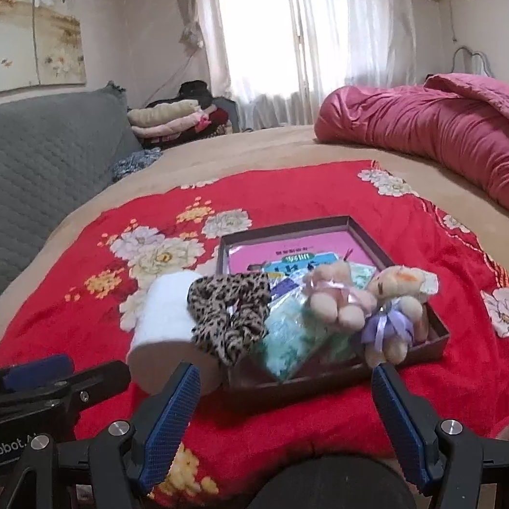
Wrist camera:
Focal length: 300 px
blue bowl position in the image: Not in view.
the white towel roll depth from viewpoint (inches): 10.0
